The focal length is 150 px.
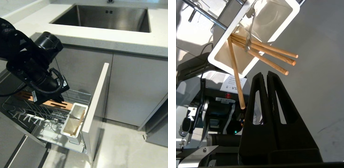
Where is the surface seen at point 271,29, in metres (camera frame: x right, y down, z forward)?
(0.020, -0.096, 0.269)

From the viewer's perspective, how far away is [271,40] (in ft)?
0.87

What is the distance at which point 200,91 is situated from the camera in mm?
666

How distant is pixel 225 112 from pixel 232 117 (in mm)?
53

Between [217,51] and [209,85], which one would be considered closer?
[217,51]

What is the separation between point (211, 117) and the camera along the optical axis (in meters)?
0.82

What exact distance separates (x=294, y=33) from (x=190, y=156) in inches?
16.49

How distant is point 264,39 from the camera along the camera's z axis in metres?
0.27

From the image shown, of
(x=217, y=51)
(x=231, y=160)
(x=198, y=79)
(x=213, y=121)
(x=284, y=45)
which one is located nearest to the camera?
(x=217, y=51)

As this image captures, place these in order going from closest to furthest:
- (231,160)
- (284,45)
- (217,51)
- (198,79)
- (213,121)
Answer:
(217,51)
(284,45)
(231,160)
(198,79)
(213,121)

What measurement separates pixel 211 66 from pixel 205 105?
228 millimetres

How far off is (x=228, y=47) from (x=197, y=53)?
0.60 m

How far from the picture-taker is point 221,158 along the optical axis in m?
0.44

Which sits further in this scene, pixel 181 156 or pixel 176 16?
pixel 176 16

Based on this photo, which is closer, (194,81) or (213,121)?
(194,81)

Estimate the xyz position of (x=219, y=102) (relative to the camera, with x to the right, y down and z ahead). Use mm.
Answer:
(-211, 97, 758)

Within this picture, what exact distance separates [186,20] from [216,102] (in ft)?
1.39

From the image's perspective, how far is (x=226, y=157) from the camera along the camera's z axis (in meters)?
0.45

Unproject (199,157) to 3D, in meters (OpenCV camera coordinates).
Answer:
(-0.175, 0.212, 0.421)

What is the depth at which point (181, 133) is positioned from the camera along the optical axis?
46.5cm

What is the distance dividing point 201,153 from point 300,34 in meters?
0.42

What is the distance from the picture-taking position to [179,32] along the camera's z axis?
2.395 ft

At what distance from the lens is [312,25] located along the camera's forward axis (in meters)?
0.30
